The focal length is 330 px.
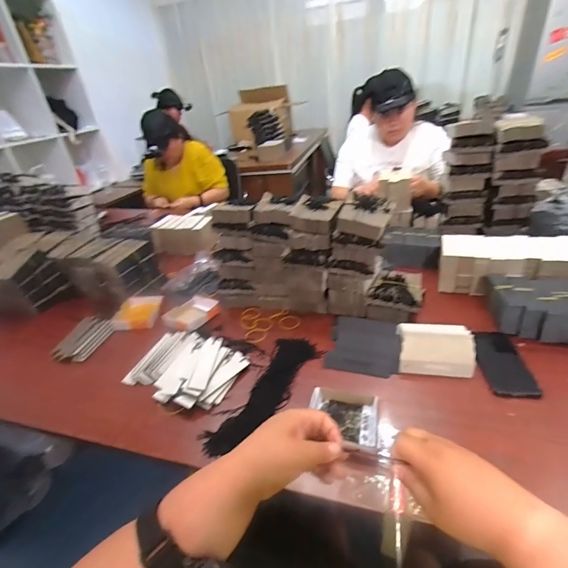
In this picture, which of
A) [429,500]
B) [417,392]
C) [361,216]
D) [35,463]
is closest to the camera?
[429,500]

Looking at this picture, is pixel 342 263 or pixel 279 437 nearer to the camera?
pixel 279 437

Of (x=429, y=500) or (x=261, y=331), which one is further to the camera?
(x=261, y=331)

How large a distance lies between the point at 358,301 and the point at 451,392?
10.31 inches

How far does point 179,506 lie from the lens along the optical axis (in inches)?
11.81

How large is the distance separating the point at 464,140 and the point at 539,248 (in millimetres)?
346

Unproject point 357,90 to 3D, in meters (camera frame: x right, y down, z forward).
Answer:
(0.500, -1.310, 2.207)

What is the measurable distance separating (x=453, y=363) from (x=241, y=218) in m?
0.542

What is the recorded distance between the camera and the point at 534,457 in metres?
0.490

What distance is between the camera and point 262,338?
0.755 meters

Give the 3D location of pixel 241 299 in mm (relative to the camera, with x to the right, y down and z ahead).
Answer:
(-113, 40, 870)

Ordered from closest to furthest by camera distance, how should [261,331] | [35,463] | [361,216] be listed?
[361,216] → [261,331] → [35,463]

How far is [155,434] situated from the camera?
544mm

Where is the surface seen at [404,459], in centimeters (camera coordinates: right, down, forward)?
(12.2, 17.7, 32.8)

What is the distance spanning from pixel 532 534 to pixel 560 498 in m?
0.305

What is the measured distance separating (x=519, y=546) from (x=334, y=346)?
46.4cm

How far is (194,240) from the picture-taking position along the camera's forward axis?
3.873ft

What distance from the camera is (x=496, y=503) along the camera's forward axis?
0.271 m

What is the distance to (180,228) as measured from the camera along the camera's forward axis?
115.8 centimetres

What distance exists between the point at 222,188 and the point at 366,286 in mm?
1413

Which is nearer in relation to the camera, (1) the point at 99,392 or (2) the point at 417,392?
(2) the point at 417,392

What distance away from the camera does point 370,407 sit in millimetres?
563

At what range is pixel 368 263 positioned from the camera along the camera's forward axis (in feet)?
2.382
